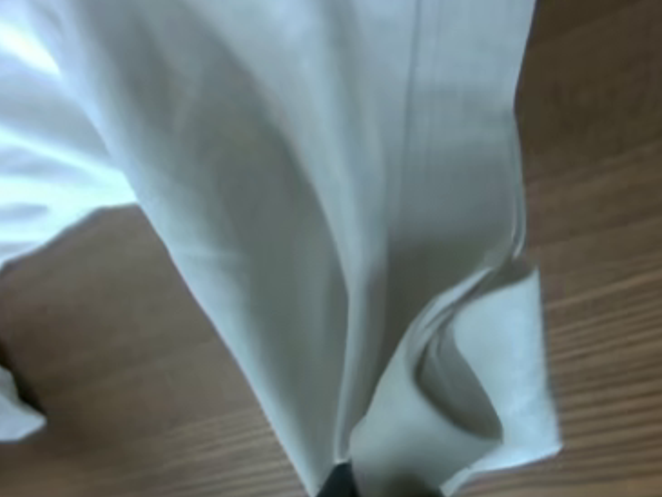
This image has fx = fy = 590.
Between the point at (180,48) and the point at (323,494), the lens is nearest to the point at (323,494).
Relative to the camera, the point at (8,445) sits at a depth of 42.3 cm.
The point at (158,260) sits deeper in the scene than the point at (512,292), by 6.0 cm.
